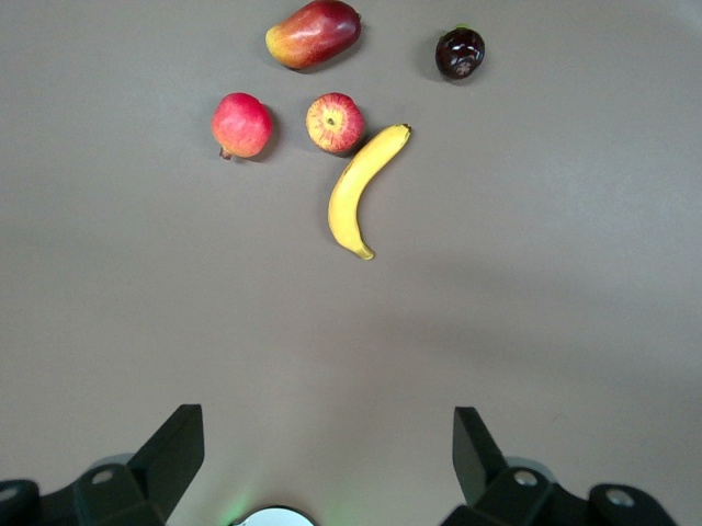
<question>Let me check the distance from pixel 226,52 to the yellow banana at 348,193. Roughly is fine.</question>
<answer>26 centimeters</answer>
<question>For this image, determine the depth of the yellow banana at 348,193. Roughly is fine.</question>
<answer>57 centimeters</answer>
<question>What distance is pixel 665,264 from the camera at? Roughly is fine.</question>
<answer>61 centimeters</answer>
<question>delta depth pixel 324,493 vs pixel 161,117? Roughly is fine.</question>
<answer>10 centimeters</answer>
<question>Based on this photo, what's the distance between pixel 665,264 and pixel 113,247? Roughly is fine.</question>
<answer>81 centimeters</answer>
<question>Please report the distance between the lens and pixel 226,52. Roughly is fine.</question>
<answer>58 centimeters</answer>
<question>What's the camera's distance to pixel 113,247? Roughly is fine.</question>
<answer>64 centimeters</answer>
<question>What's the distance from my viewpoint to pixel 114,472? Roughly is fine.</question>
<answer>11 centimeters</answer>
